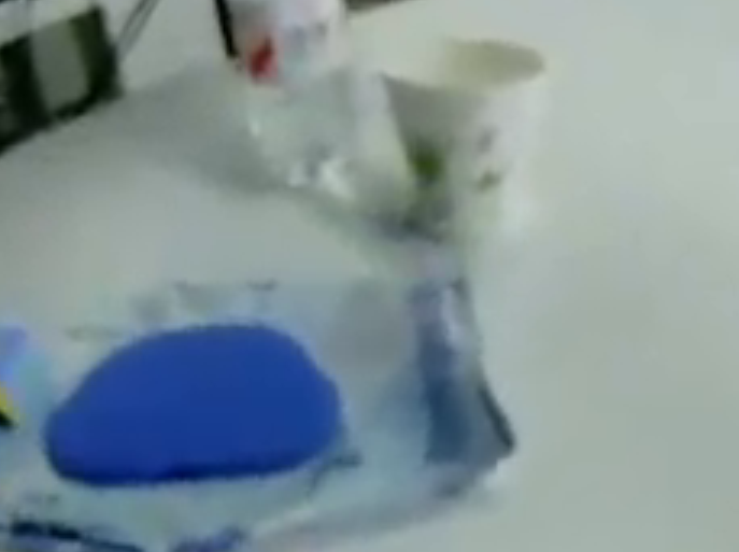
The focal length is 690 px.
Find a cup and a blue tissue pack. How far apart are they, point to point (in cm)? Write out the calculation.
Cup: at (466, 95), depth ≈ 26.2 cm
Blue tissue pack: at (366, 434), depth ≈ 23.2 cm
Difference in the image plane ≈ 13.5 cm
Depth difference = 26.2 - 23.2 = 3.0 cm
Straight-line distance = sqrt(difference in the image plane^2 + depth difference^2) = sqrt(13.5^2 + 3.0^2) = 13.8 cm
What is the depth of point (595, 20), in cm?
59.5
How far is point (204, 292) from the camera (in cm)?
30.8
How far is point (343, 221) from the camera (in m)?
0.345
